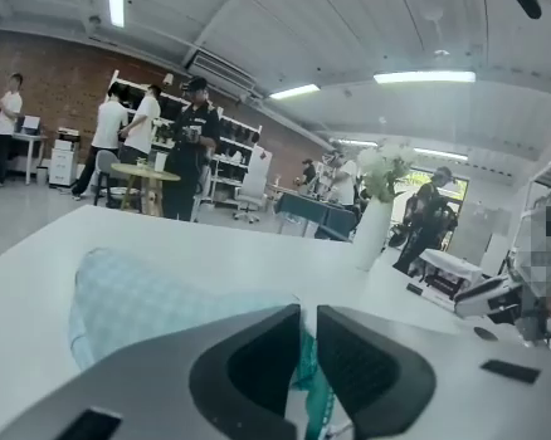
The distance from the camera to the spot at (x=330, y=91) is 3.2 m.
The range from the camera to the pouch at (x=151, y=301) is 0.2 m.
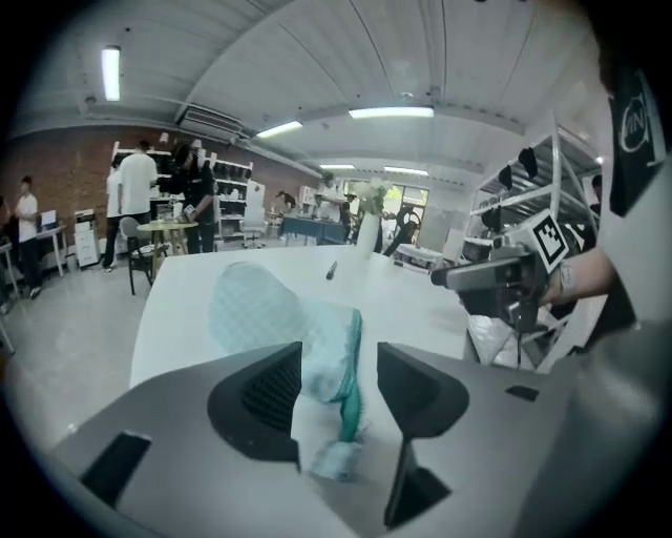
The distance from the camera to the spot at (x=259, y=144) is 3.5 m.
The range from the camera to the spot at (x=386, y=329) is 0.2 m.
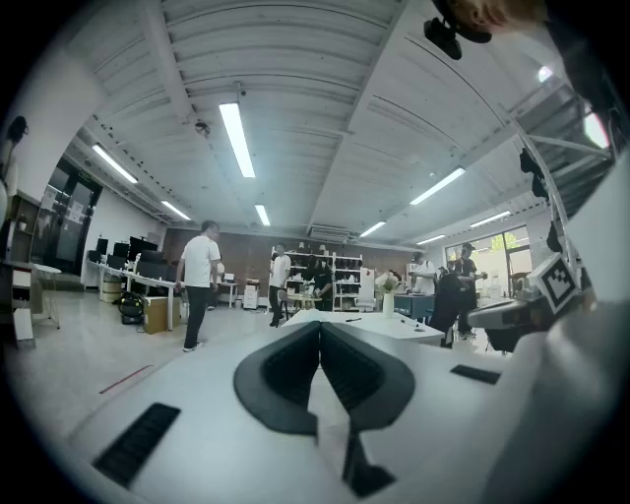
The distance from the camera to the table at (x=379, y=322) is 0.8 m.
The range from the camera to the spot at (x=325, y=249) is 5.0 m.
